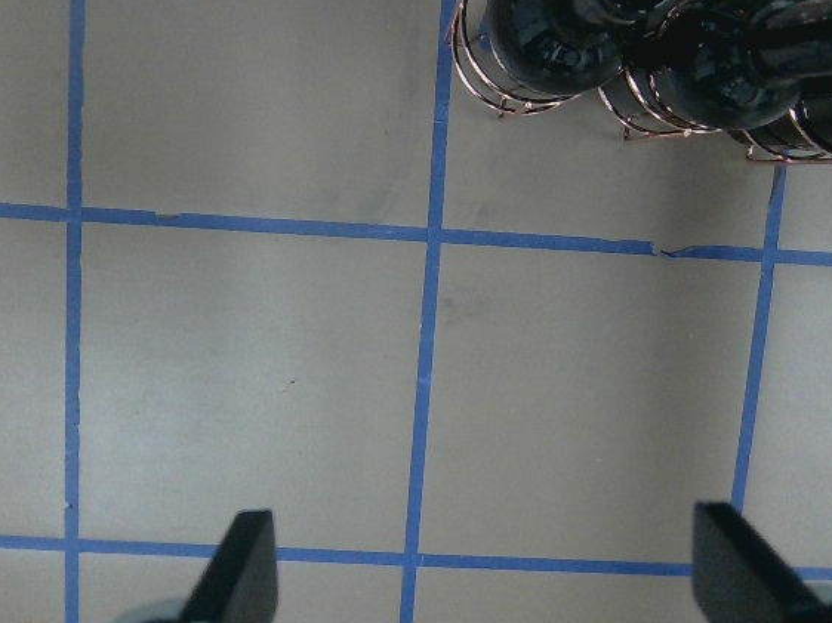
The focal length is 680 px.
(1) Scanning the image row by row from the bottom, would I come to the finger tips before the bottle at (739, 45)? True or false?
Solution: true
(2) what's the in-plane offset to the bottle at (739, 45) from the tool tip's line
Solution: right by 11.9 cm and up by 14.0 cm
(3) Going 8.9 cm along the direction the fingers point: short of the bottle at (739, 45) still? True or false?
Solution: true
